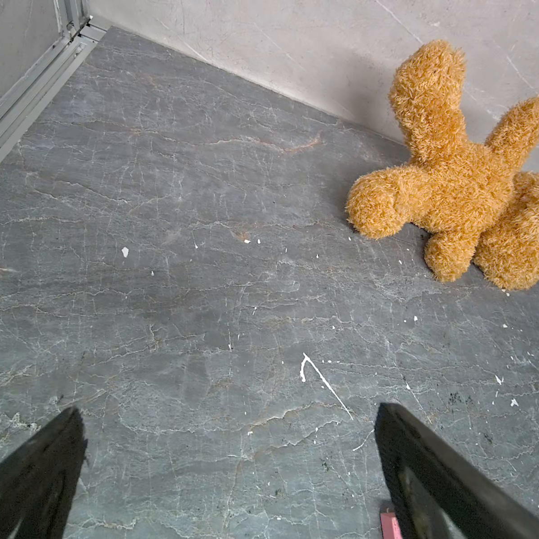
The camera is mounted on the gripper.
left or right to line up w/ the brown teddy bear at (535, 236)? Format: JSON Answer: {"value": "right"}
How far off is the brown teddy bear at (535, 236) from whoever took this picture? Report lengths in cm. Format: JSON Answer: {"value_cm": 34.0}
